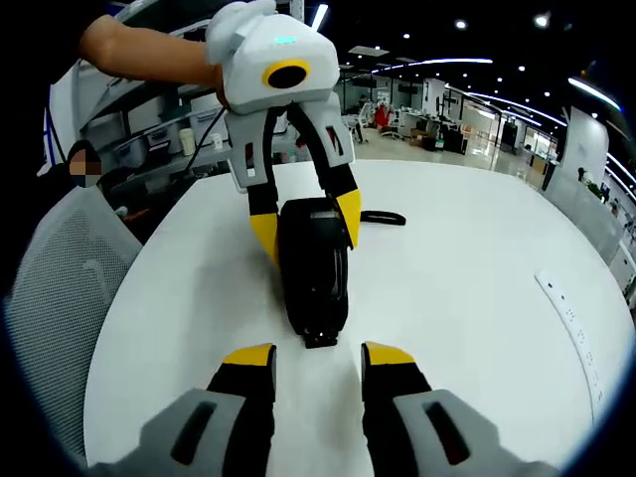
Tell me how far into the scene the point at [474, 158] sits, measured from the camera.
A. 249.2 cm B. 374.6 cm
B.
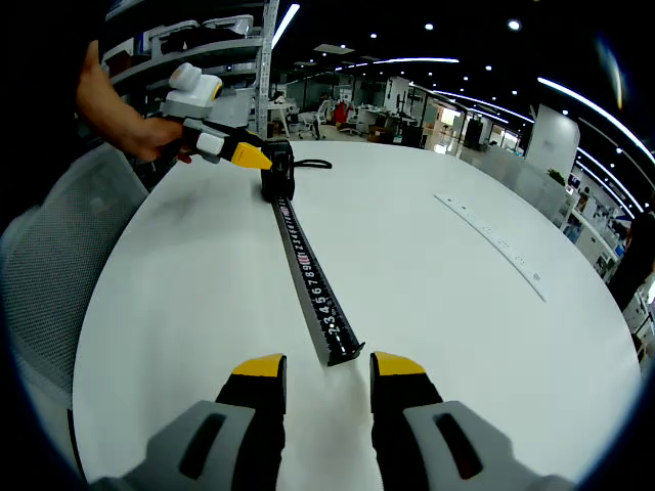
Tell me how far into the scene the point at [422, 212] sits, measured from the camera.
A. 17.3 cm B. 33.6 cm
B.
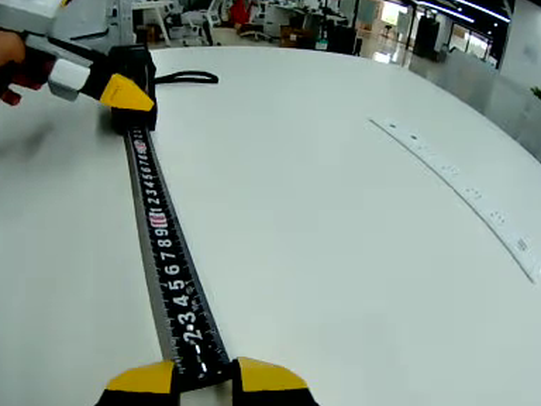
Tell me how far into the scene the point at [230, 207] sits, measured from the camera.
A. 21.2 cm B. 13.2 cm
A.
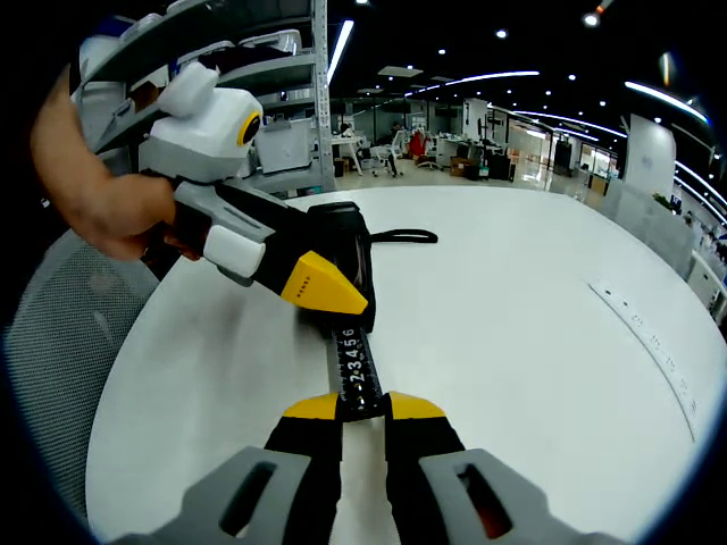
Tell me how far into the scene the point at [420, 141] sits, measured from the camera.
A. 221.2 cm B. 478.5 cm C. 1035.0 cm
B.
